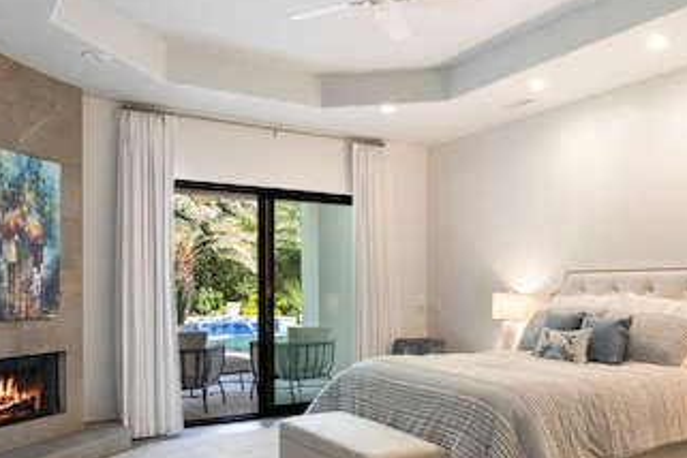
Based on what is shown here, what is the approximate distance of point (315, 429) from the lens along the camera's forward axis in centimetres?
358

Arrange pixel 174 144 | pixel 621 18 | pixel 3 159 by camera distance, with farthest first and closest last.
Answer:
pixel 174 144 → pixel 3 159 → pixel 621 18

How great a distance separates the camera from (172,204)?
625 centimetres

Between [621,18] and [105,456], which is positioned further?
[105,456]

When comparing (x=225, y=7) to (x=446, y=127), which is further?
(x=446, y=127)

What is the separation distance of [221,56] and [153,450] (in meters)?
3.20

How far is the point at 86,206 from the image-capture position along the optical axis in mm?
6045

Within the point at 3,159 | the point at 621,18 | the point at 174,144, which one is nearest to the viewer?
the point at 621,18

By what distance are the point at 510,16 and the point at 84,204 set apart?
379 cm

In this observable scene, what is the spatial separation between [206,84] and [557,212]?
3115mm

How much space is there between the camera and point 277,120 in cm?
664

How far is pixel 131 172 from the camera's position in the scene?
6.11 metres

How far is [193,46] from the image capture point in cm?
559

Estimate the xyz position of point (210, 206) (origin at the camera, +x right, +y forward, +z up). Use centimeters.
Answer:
(-121, 667, 18)

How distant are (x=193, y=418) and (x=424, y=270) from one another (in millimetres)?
2906

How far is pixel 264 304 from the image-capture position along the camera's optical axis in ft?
22.0

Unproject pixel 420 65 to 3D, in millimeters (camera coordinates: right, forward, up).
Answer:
(691, 5785, 1372)

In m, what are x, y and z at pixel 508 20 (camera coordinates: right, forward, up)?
(1.19, 4.73, 1.46)

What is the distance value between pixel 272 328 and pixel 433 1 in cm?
396

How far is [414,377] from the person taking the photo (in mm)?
3717

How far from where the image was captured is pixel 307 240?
7.07m

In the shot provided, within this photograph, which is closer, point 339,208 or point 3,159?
point 3,159

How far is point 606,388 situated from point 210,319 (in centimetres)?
422
